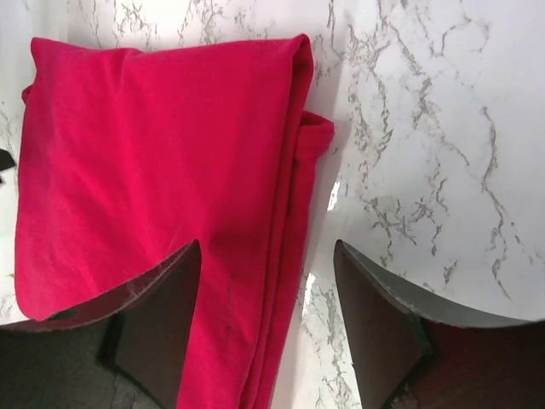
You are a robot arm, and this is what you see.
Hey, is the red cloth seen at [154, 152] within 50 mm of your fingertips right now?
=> no
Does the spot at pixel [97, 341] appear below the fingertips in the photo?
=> yes
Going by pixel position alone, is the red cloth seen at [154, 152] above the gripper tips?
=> yes
